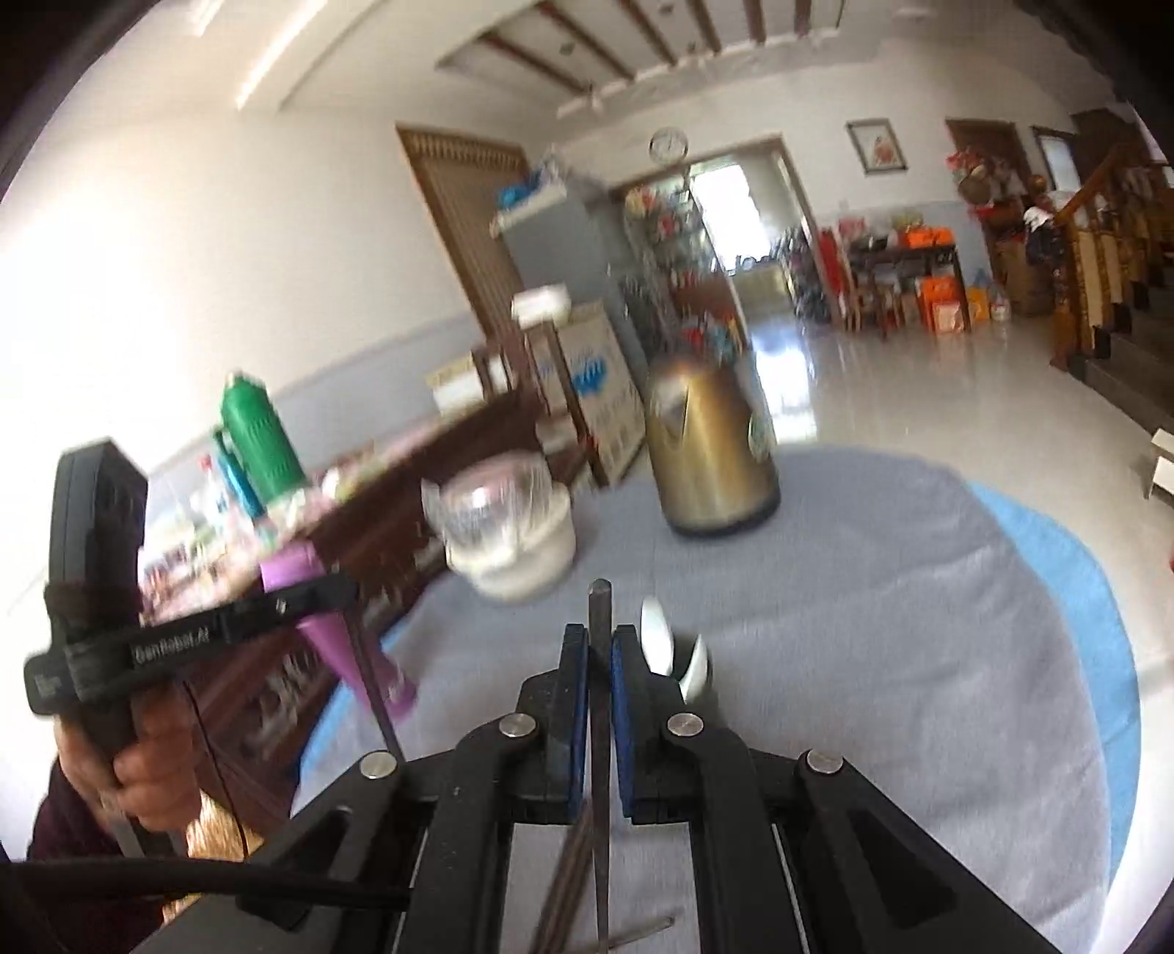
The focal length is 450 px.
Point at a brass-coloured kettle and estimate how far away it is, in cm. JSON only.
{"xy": [715, 472], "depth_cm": 49.7}
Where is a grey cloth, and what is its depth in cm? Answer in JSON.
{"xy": [878, 624], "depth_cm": 32.1}
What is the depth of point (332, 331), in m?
1.578
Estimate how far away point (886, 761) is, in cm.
22.1
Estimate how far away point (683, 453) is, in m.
0.499
